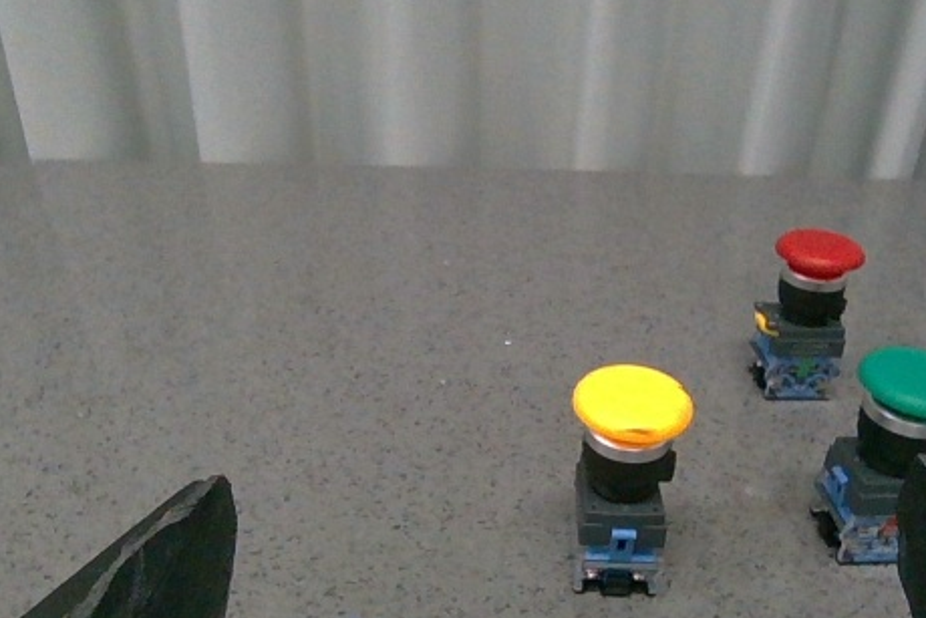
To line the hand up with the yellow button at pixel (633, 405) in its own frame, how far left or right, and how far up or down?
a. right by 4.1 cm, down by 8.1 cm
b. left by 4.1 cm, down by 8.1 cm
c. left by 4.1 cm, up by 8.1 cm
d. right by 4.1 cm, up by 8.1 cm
a
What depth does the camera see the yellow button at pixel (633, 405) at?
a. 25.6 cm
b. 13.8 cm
a
